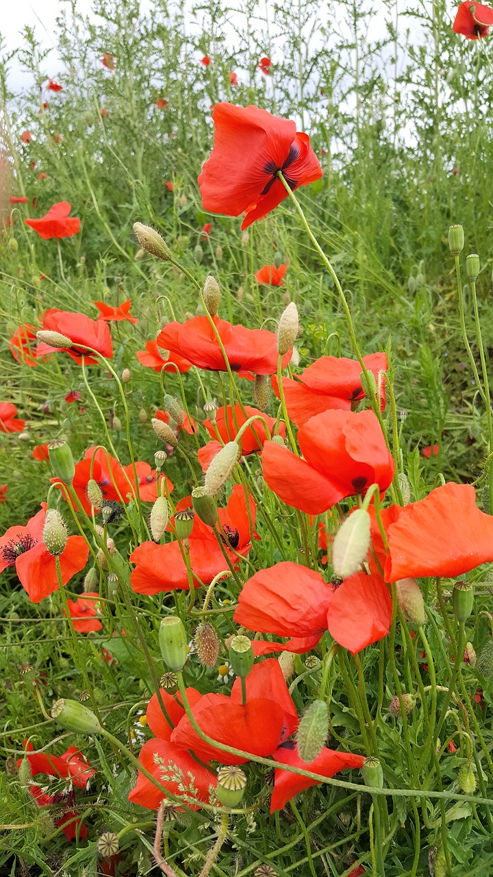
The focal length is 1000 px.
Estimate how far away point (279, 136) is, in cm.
42.3
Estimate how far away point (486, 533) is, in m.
0.34
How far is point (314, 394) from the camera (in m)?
0.44
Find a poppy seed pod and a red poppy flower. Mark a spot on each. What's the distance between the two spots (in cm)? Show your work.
Poppy seed pod: at (351, 544), depth: about 30.2 cm
Red poppy flower: at (234, 344), depth: about 49.9 cm
Gap across the image: about 8.7 cm
Depth gap = 49.9 - 30.2 = 19.7 cm
Total distance = sqrt(gap across the image^2 + depth gap^2) = sqrt(8.7^2 + 19.7^2) = 21.5 cm
